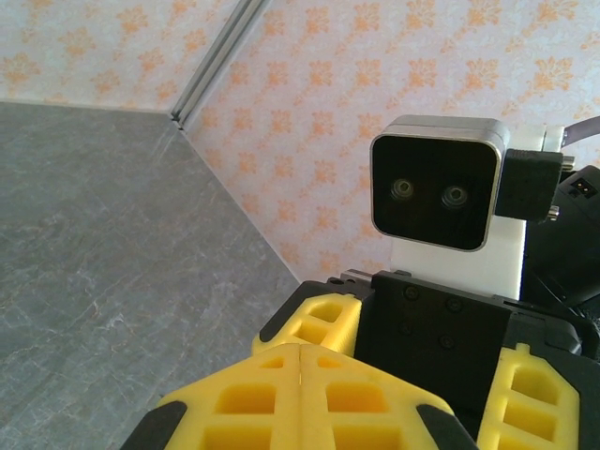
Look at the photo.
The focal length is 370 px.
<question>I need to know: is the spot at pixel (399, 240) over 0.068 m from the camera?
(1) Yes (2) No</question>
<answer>(1)</answer>
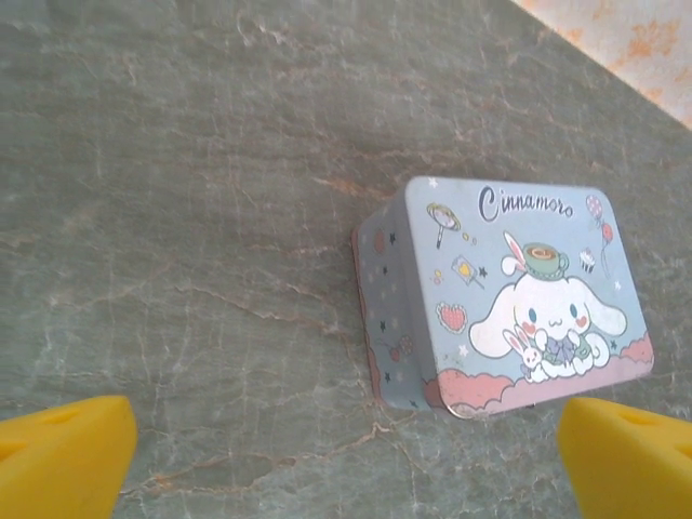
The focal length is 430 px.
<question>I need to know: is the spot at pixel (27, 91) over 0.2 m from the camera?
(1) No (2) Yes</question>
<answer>(2)</answer>
